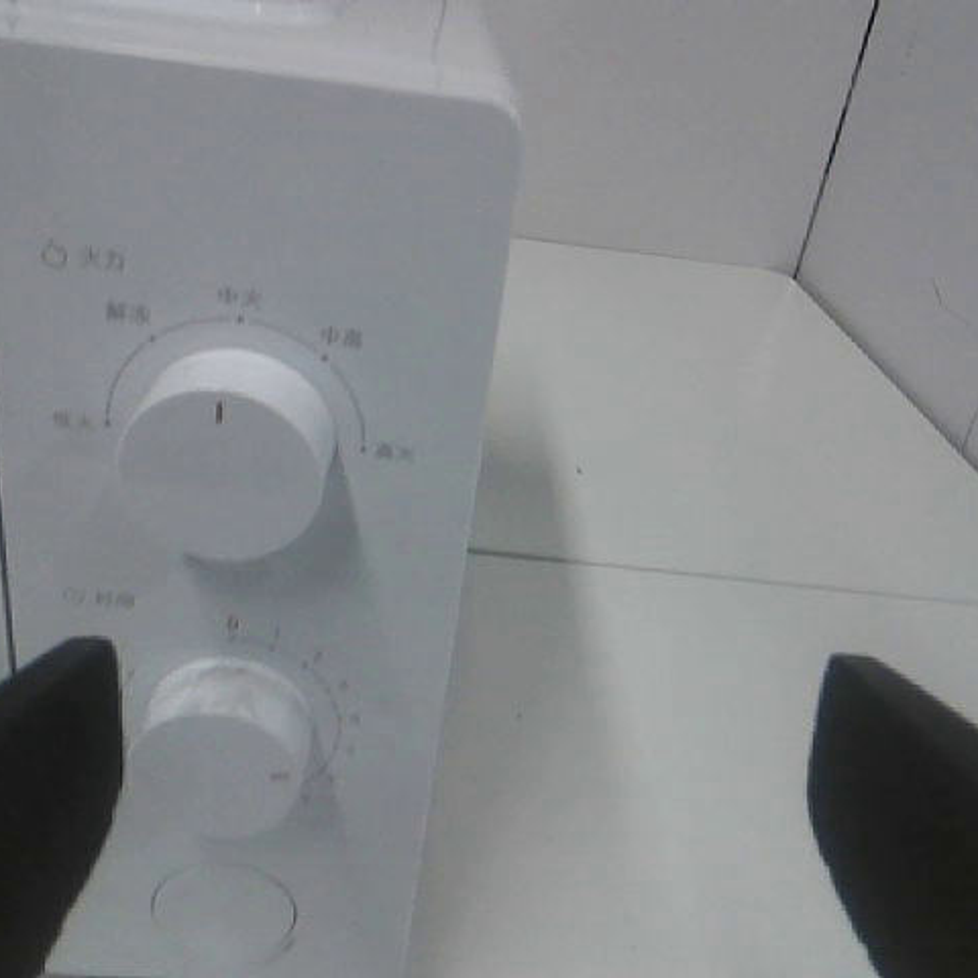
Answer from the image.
(1) Judged from the camera's view, is the sentence 'the white dial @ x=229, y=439 is not on the gripper's right' true or false?
Solution: true
(2) From the camera's view, which way, right or left, would the gripper need to slide to meet the white dial?
Solution: left
(3) If a horizontal line sweeps up the photo from its bottom edge, which would it touch first, the white dial or the round button @ x=229, y=915?
Solution: the round button
(4) Reading the image line by line, starting at the top like a page of text, which of the white dial or the round button @ x=229, y=915 comes later?
Solution: the round button
